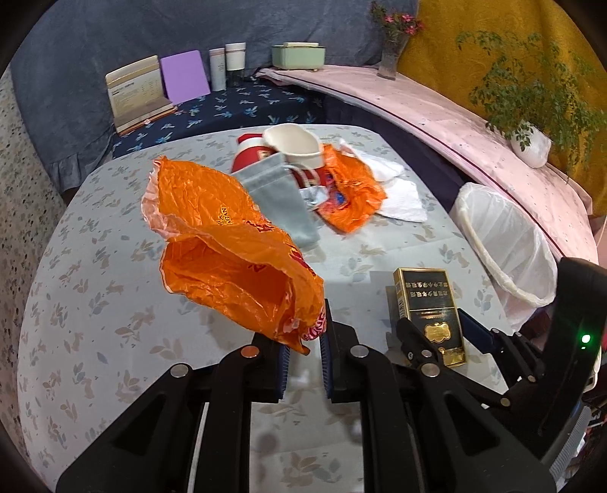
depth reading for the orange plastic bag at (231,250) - 0.08m.
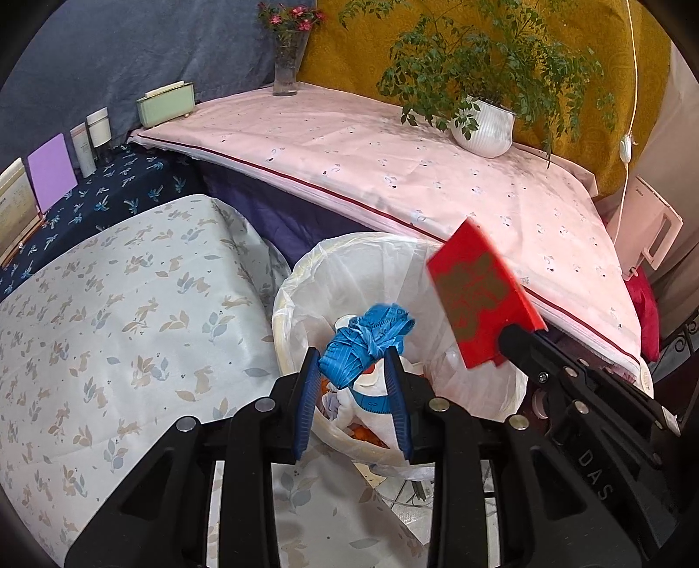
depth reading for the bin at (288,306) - 0.23m.
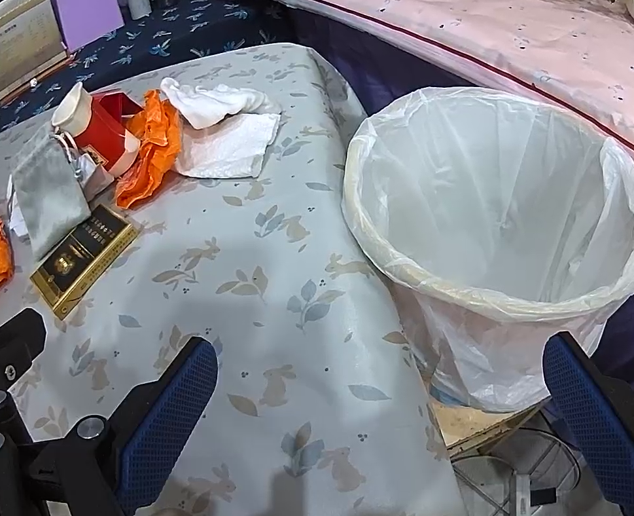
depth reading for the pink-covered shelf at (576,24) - 0.42m.
